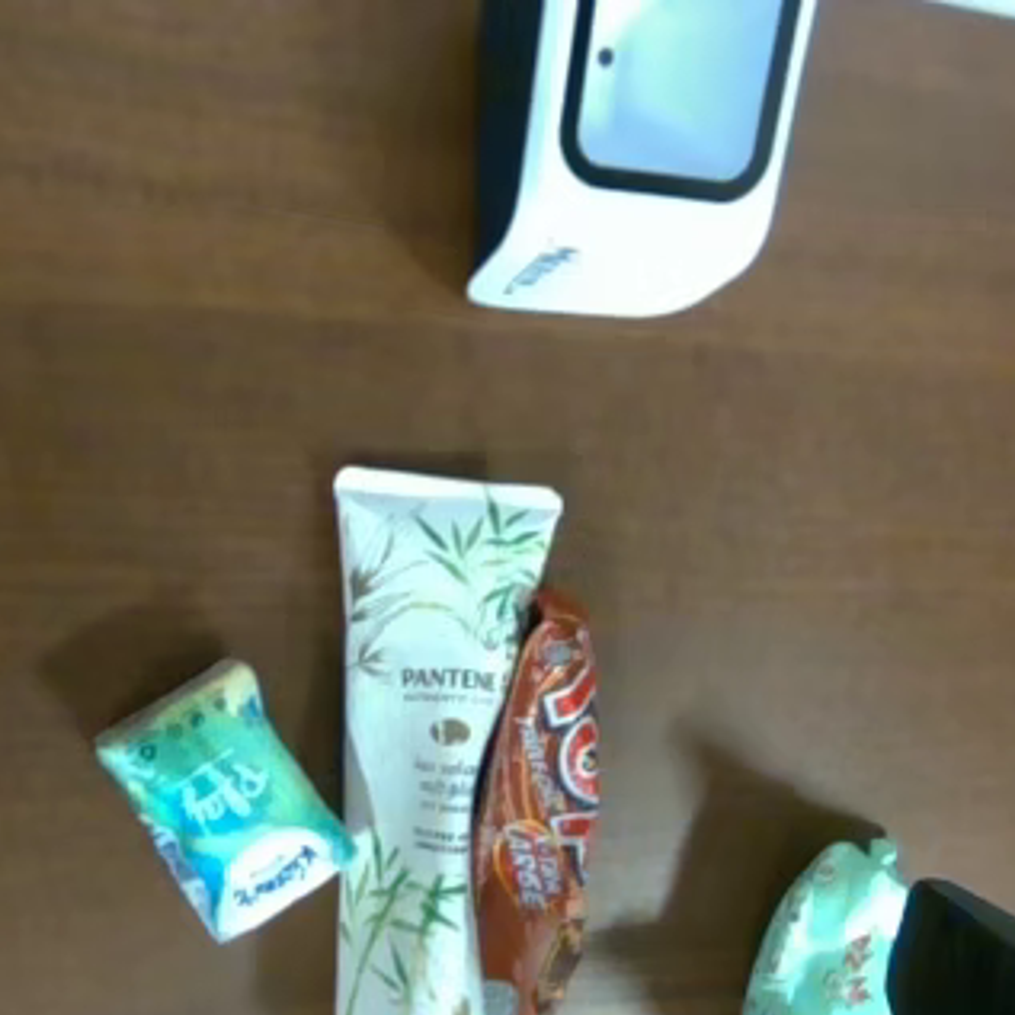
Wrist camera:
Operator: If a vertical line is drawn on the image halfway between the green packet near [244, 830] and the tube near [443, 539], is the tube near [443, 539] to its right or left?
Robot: Right
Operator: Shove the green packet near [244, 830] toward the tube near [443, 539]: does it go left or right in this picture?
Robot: Right
